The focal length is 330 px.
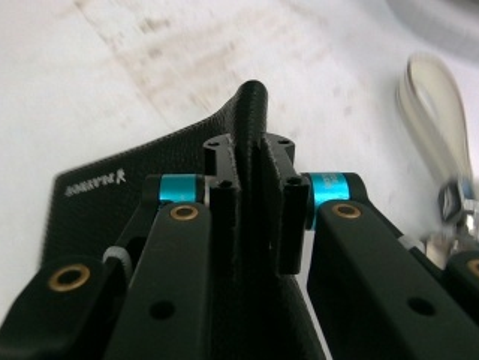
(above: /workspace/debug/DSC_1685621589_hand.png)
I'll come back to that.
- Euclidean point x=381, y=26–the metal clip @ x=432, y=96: 6.1 centimeters.
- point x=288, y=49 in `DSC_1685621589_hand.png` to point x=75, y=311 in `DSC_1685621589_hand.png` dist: 18.5 centimeters.
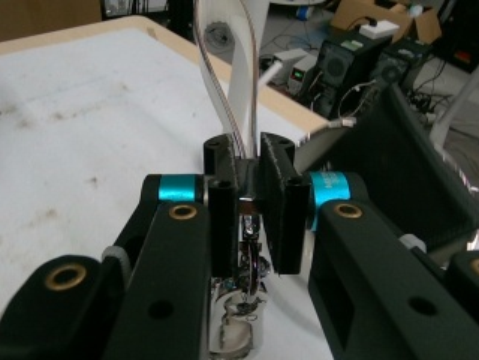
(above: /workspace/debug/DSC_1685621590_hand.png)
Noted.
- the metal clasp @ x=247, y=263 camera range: 11.0 centimeters.
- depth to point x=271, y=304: 24.7 centimeters.
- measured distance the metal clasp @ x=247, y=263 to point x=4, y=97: 41.9 centimeters.
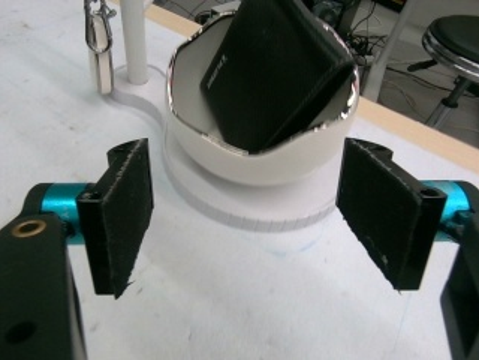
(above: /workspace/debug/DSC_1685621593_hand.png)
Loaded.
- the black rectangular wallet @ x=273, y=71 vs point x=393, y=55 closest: The black rectangular wallet @ x=273, y=71.
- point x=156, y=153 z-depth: 27.7 centimeters.
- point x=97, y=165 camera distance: 25.8 centimeters.
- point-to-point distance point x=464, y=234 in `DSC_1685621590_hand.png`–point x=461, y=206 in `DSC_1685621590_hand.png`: 1.5 centimeters.
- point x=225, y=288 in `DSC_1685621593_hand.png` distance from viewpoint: 21.3 centimeters.
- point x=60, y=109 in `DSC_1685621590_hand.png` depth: 38.3 centimeters.
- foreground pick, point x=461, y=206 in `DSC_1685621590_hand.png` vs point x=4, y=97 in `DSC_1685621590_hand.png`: Point x=461, y=206 in `DSC_1685621590_hand.png`.
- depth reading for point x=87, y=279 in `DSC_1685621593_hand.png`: 19.8 centimeters.
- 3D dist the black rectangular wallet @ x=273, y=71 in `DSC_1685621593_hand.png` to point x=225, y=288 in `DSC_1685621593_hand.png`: 14.2 centimeters.
